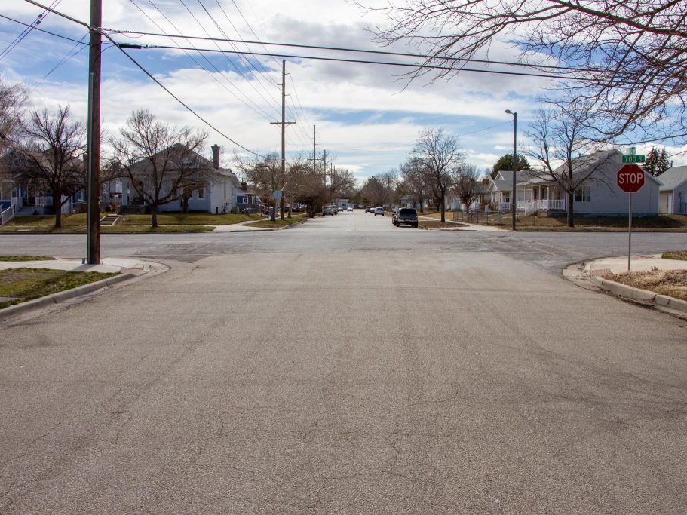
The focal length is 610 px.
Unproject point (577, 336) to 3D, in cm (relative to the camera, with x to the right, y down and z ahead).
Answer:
(322, 109, 834)

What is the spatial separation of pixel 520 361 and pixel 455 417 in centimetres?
212

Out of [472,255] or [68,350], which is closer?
[68,350]

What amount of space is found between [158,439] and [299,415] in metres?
1.13

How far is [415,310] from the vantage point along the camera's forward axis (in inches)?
405

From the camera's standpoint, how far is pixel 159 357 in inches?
281

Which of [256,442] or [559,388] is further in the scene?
[559,388]

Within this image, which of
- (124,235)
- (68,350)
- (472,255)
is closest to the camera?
(68,350)

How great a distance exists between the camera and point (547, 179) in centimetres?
5708

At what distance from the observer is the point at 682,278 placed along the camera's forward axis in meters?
13.4

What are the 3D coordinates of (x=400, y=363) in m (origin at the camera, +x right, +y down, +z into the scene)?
(0.64, 1.18, 6.78)

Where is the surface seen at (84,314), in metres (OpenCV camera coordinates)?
(-4.40, 0.96, 10.50)

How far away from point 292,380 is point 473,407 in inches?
72.6

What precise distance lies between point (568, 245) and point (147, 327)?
21.4 metres

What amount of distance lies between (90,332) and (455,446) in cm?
617

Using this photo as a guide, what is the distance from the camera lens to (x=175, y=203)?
6215cm

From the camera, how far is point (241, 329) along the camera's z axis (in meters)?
8.74

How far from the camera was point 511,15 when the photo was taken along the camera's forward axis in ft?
29.6

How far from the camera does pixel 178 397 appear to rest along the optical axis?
5.63m

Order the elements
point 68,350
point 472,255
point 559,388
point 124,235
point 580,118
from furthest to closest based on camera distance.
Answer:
point 124,235
point 472,255
point 580,118
point 68,350
point 559,388

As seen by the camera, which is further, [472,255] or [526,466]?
[472,255]

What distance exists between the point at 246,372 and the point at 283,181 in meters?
53.4

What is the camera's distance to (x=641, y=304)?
11708mm
